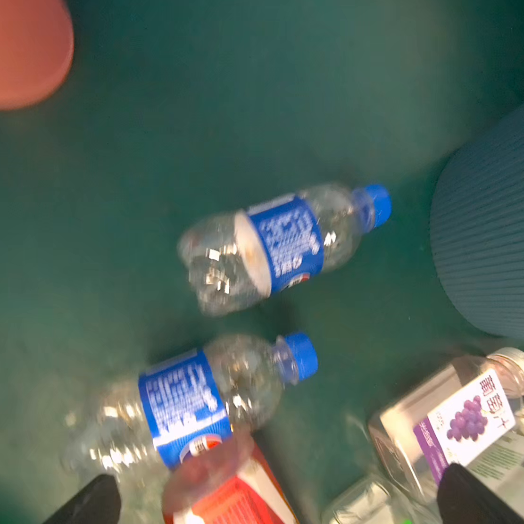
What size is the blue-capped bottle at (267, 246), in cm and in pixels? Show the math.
Real size ≈ 15.5 cm
Opposite edges: (188, 277), (390, 200)
Size in pixels = √((390 - 188)² + (277 - 200)²) = 216 px
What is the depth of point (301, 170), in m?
0.27
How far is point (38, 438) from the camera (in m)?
0.21
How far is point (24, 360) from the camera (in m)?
0.21
